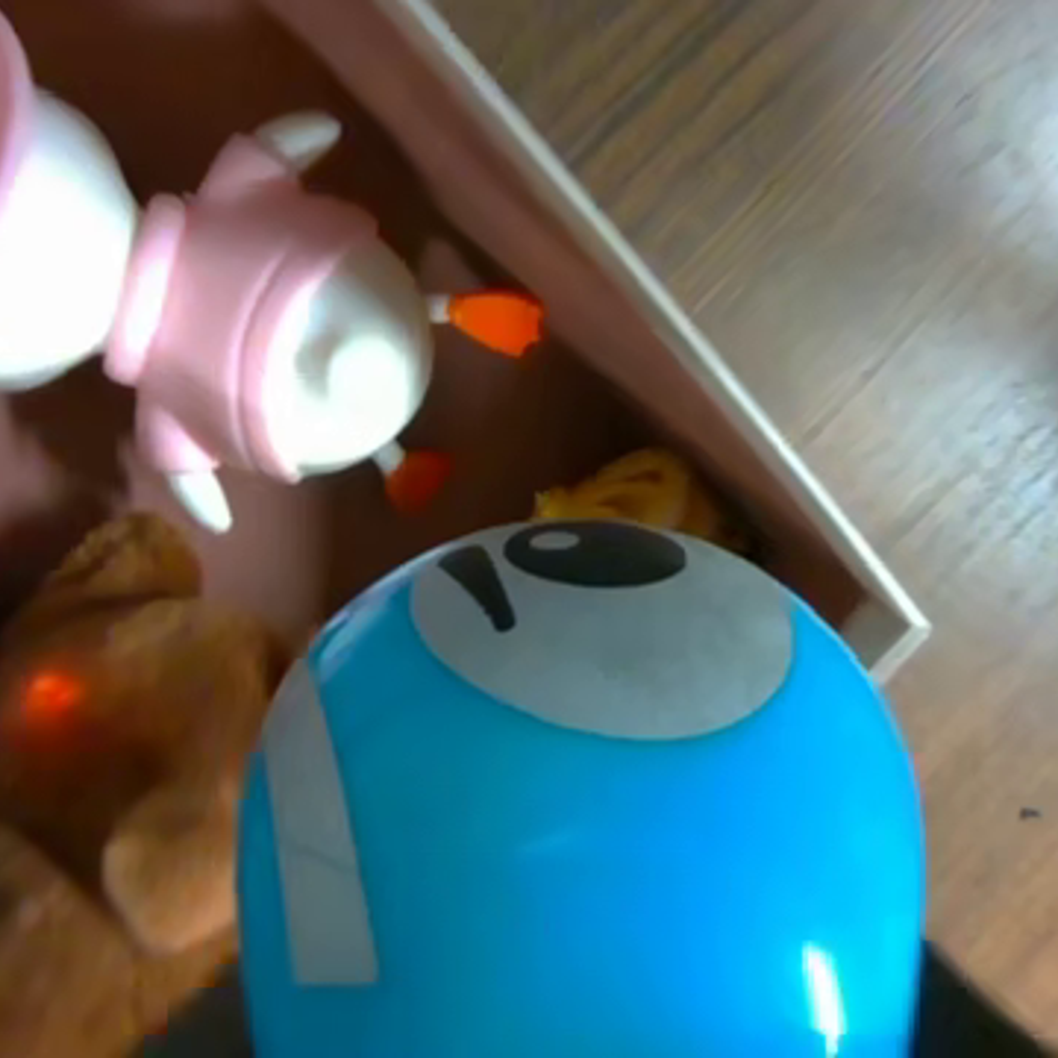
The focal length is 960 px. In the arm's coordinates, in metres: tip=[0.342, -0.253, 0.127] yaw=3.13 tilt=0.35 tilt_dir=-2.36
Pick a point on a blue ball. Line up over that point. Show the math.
Blue ball: pixel (580, 833)
Spot straight below the gripper: (447, 558)
Gap right in the image ~ -0.007 m (as if seen from straight overhead; perspective puts the point's pixel right of the landing spot)
Gap up in the image ~ 0.021 m (as if seen from straight overhead; perspective puts the point's pixel below the landing spot)
Image right, in the arm's axes = (cos(yaw), sin(yaw)) = (cos(3.13), sin(3.13)) = (-1.000, 0.012)
Image up, in the arm's axes = (-sin(yaw), cos(yaw)) = (-0.012, -1.000)
Move = gap right * image right + gap up * image up = -0.007 * (-1.000, 0.012) + 0.021 * (-0.012, -1.000) = (0.007, -0.021) m
New position = tip + move = (0.342, -0.253) + (0.007, -0.021) = (0.349, -0.274) m
Length of the move = sqrt(0.007**2 + (-0.021)**2) = 0.022 m
Lined up already (within 0.02 m)? 0.022 >= 0.02, so no
